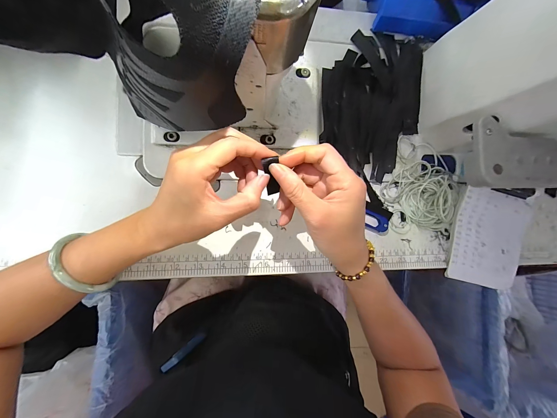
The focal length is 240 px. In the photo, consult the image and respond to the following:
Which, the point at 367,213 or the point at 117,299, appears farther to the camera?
the point at 117,299

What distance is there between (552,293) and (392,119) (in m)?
0.848

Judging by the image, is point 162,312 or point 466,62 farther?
point 162,312

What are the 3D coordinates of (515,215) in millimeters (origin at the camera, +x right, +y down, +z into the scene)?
(324, 9, 322)

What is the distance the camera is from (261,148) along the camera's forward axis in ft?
0.657

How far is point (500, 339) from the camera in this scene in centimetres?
48.7

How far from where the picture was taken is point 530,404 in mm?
478

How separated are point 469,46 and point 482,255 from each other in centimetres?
25.5

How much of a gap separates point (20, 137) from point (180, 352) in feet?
1.058

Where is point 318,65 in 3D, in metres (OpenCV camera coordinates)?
(0.052, -0.184, 0.303)

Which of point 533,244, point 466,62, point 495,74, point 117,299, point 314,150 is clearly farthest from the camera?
point 117,299

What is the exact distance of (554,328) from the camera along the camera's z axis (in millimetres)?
643

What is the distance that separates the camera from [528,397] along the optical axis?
19.15 inches

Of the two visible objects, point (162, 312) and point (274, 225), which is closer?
point (274, 225)

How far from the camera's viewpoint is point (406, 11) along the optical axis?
1.010ft

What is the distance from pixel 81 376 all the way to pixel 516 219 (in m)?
0.775

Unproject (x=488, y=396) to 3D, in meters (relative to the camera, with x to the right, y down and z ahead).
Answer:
(0.426, 0.380, 0.479)

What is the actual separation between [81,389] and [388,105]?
0.710 meters

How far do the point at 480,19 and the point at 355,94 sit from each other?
0.134m

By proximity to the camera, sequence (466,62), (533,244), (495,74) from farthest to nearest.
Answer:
(533,244) → (466,62) → (495,74)

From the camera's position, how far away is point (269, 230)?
0.962 ft

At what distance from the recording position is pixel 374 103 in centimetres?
30.5

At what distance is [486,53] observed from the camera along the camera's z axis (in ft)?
0.785
